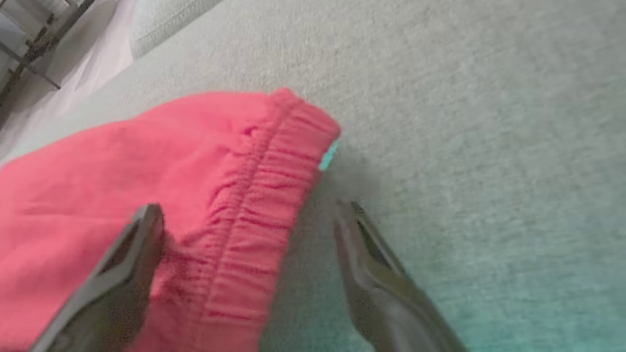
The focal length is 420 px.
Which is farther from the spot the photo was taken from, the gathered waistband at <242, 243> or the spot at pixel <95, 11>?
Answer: the spot at pixel <95, 11>
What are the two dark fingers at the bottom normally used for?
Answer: gripping and picking things up
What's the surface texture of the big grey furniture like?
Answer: It has a woven, slightly flecked fabric texture.
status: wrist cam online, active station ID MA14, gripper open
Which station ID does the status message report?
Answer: The active station ID is MA14.
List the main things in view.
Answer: pink garment, grey upholstery, gripper fingers, floor, dark legs in the background
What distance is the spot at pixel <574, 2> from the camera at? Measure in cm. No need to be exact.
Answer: roughly 14 centimeters
